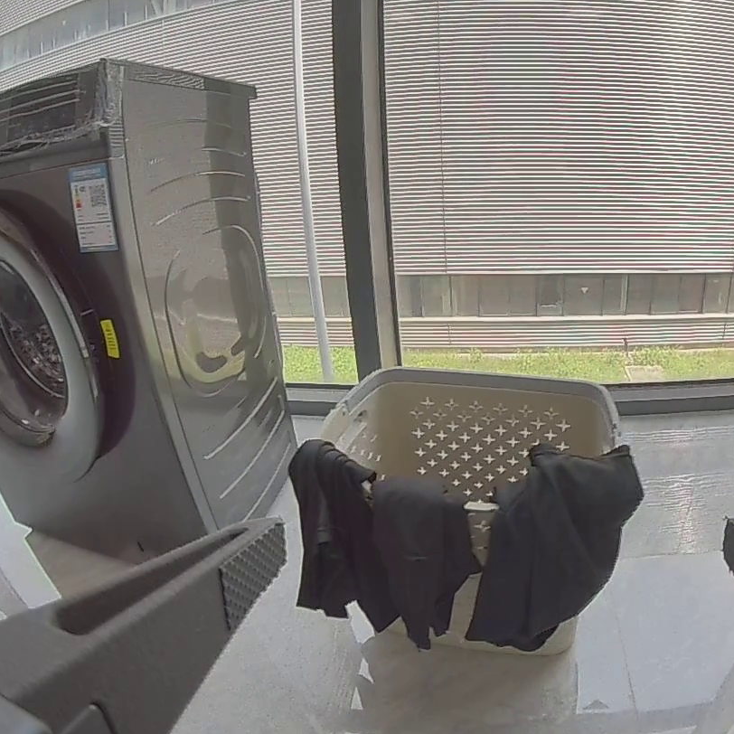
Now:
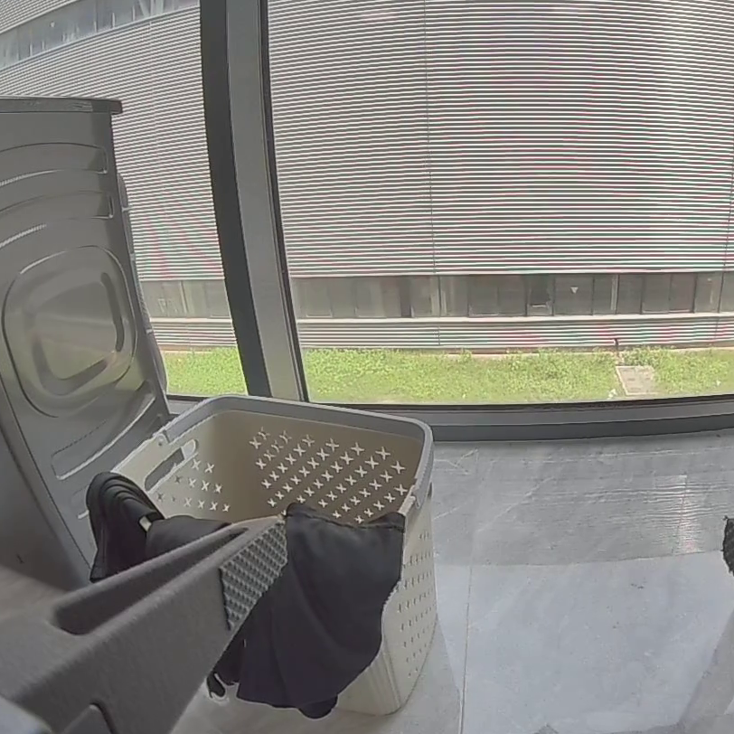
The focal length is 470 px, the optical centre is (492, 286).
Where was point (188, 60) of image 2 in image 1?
[298, 53]
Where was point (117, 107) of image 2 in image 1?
[251, 93]
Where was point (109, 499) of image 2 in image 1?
[328, 464]
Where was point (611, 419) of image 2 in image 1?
[687, 396]
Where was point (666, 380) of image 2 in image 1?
[732, 361]
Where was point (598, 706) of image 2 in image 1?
[733, 627]
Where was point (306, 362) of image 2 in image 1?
[404, 346]
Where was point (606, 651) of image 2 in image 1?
[728, 584]
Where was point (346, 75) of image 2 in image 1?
[461, 76]
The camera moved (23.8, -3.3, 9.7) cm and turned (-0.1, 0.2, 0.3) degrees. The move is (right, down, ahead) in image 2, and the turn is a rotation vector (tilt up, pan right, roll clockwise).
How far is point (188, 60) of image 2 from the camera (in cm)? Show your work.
In image 1: (298, 53)
Lens distortion: too large to triangulate
Estimated depth ≈ 92.7 cm
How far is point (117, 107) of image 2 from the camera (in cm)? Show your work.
In image 1: (251, 93)
Lens distortion: too large to triangulate
Estimated depth ≈ 70.9 cm
